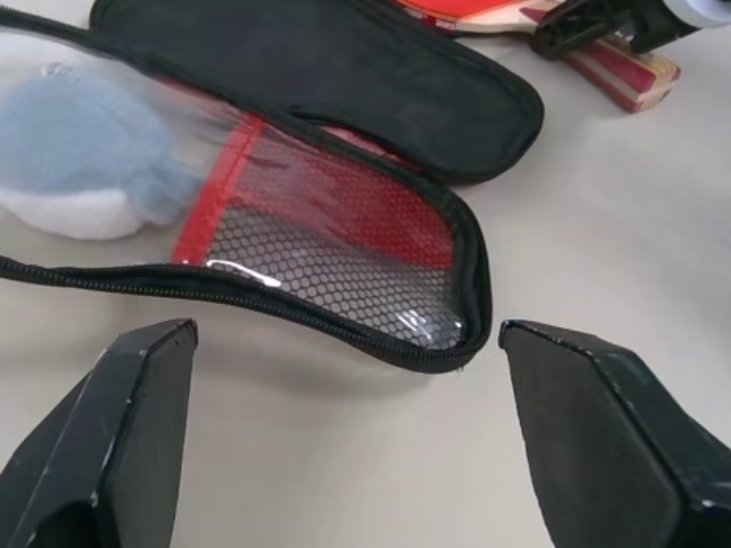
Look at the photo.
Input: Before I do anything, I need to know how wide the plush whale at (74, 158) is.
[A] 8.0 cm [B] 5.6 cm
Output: [A] 8.0 cm
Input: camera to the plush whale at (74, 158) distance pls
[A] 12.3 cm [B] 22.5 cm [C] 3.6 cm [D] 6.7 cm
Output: [B] 22.5 cm
